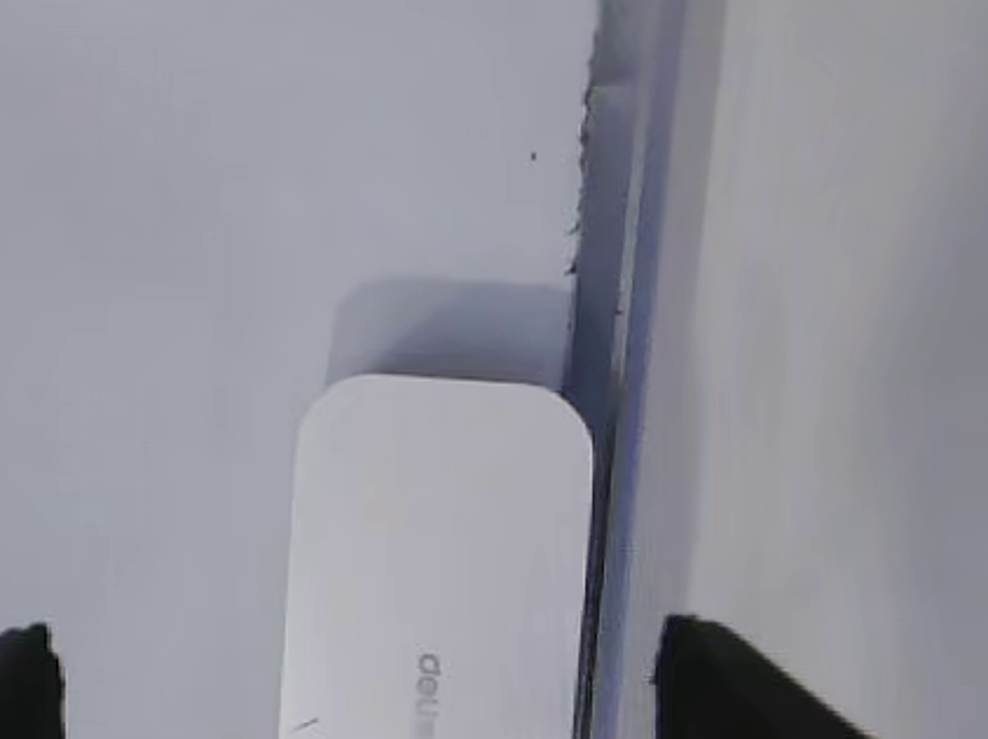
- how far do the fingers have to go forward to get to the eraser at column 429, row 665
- 10 cm
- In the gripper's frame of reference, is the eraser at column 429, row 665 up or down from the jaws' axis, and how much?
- 6 cm down
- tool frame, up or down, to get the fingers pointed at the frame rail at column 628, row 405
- down
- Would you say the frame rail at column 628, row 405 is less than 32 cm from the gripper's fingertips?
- yes
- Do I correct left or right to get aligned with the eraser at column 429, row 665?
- right
